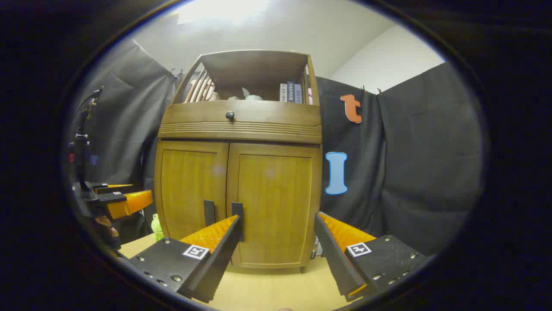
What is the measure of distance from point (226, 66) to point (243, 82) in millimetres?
187

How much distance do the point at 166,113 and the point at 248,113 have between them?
0.312 metres

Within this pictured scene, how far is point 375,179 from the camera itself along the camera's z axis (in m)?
0.766

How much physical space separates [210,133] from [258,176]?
20.4cm

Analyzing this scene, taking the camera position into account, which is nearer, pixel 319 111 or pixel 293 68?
pixel 319 111

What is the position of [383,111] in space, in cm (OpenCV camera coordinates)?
(92.3, -43.7, 87.0)

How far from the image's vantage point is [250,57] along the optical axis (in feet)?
1.842

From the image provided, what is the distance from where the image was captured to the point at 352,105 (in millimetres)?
896

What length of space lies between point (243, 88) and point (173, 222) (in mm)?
748

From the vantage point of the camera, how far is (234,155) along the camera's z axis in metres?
0.377

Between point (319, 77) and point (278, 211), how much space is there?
110.8 centimetres

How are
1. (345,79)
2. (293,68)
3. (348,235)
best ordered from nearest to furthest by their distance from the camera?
(348,235), (293,68), (345,79)

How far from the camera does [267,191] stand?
14.56 inches

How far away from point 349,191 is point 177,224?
2.986 feet

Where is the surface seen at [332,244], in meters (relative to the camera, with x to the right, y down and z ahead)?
(0.044, 0.078, 0.081)

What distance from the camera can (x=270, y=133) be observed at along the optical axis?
0.387m

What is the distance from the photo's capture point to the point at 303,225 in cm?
36.3

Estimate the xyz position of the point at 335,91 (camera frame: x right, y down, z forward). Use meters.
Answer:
(0.468, -0.571, 0.907)

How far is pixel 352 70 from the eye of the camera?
139.2 cm

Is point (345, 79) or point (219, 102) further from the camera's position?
point (345, 79)

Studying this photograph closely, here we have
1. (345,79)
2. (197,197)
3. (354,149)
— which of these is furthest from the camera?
(345,79)

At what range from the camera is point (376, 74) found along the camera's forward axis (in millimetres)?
980
